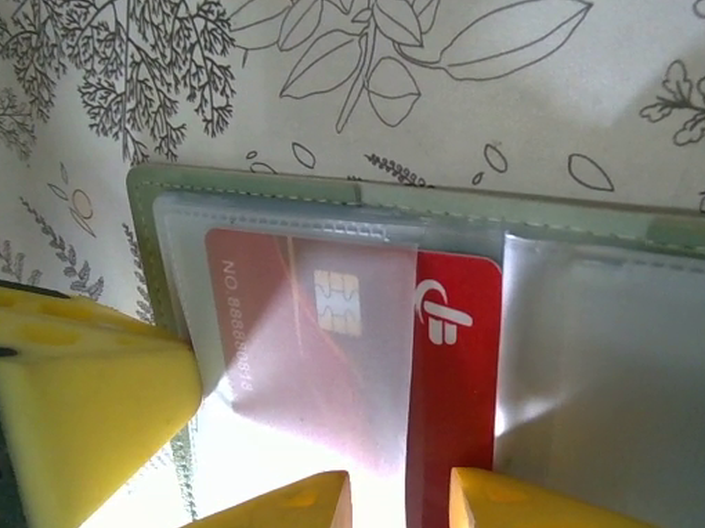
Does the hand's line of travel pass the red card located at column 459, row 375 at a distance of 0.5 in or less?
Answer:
No.
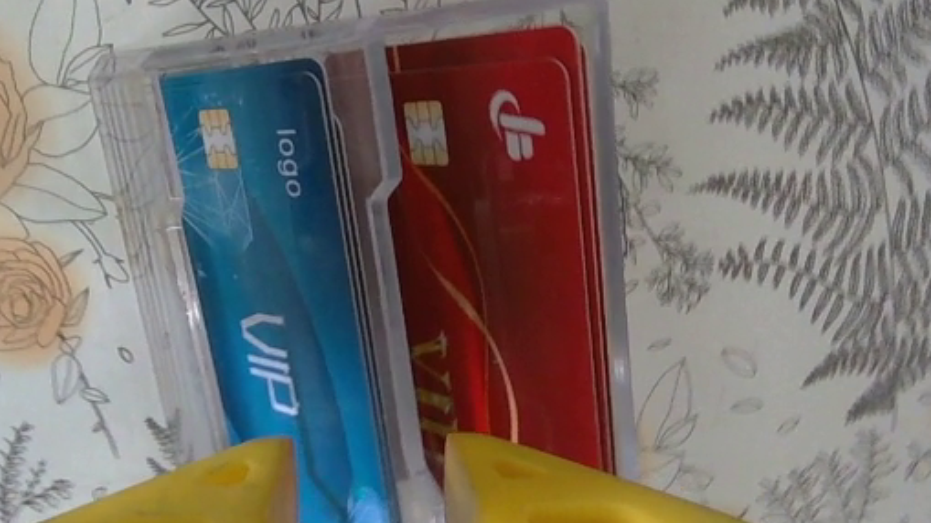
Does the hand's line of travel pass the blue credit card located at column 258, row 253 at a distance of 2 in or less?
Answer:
Yes.
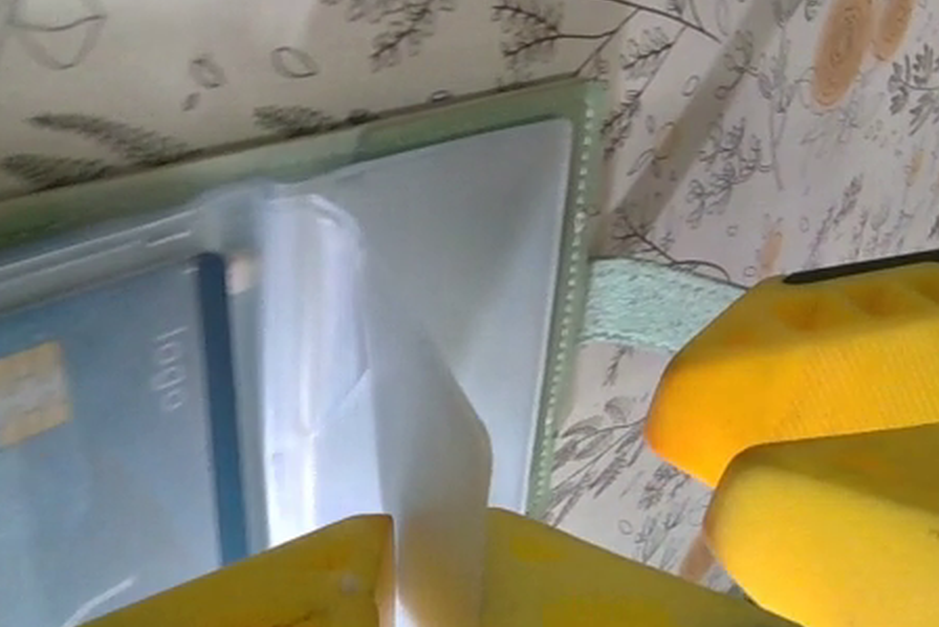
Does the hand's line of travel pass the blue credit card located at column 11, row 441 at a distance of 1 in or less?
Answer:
No.
